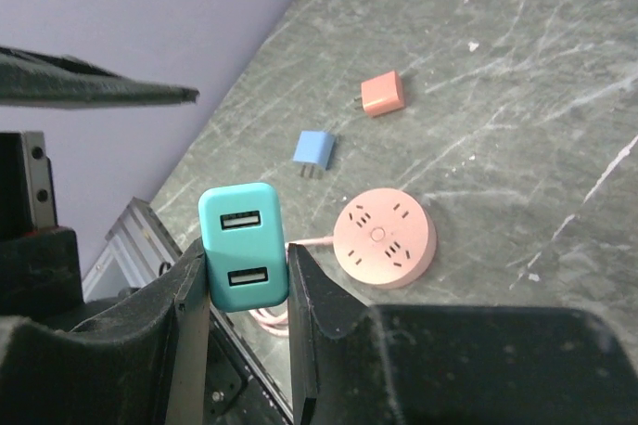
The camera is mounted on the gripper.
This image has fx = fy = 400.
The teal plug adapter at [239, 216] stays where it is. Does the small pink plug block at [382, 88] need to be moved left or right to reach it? left
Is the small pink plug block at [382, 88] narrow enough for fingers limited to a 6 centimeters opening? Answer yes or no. yes
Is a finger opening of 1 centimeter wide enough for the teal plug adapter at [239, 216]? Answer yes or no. no
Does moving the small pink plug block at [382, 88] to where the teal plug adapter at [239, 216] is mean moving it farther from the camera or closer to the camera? closer
